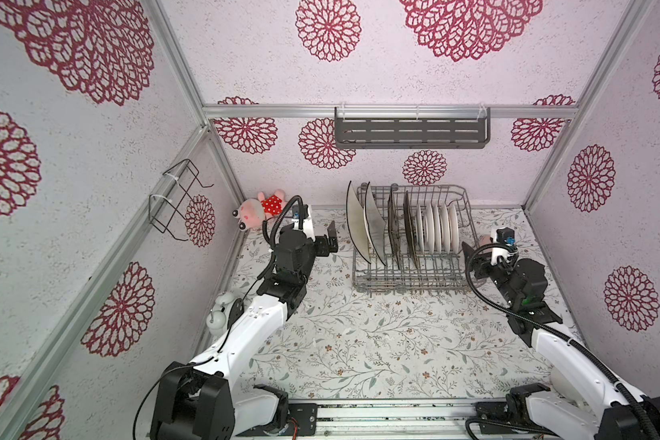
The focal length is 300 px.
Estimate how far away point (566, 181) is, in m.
1.05
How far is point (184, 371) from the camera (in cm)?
41.5
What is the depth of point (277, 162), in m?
1.11
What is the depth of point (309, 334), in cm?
90.1
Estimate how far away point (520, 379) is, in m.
0.82
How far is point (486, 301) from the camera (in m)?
0.61
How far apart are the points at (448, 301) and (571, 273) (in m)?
0.42
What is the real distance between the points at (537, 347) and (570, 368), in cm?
7.7
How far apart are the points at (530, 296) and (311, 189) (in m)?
0.89
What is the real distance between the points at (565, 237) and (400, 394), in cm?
79.4
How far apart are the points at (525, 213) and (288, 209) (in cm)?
104.8
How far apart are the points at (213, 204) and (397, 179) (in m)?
0.68
